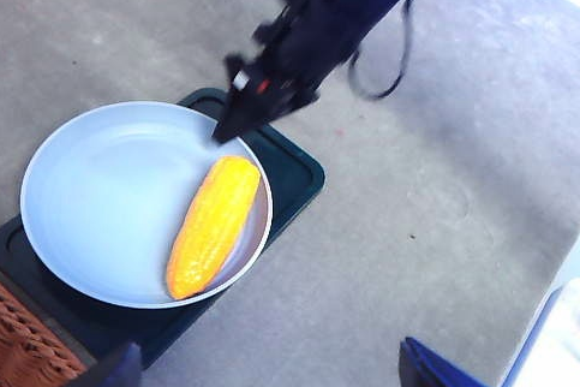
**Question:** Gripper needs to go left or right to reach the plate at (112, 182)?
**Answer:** left

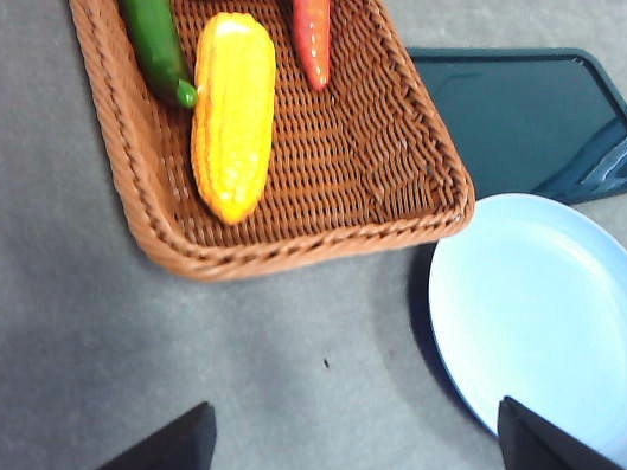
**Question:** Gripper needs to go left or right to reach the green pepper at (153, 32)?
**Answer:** left

